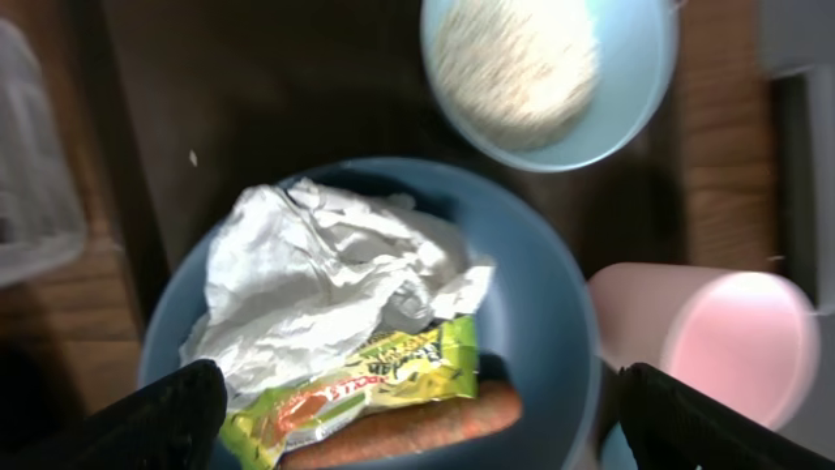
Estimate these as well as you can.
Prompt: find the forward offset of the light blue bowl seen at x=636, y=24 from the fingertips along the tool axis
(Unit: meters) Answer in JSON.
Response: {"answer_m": 0.154}

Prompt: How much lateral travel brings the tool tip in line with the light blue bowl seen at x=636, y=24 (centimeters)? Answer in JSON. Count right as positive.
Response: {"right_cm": 10.3}

